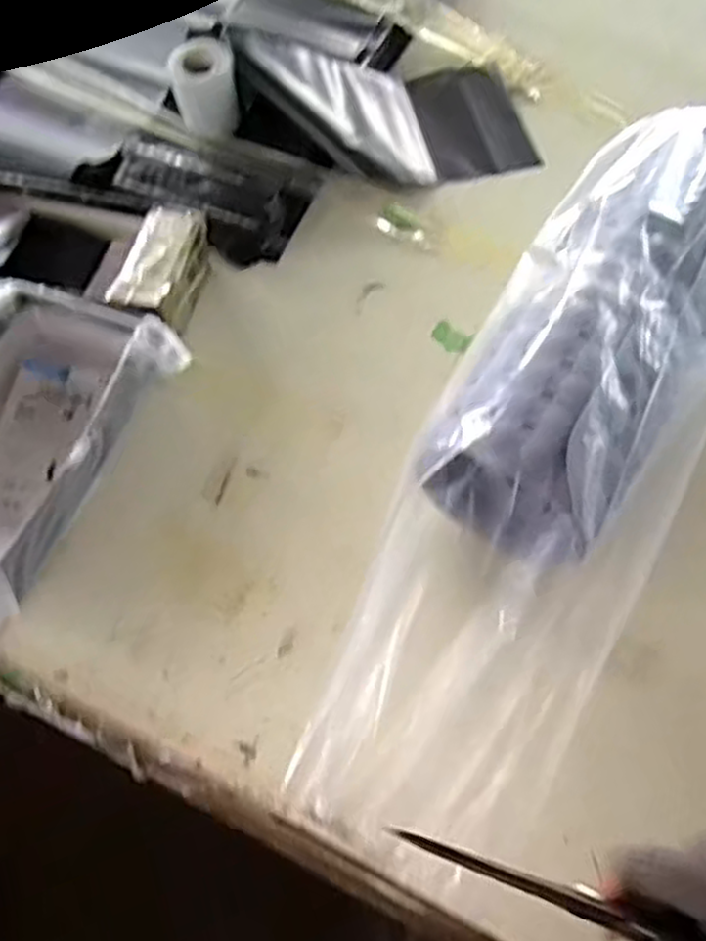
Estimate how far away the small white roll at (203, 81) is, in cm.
69.5
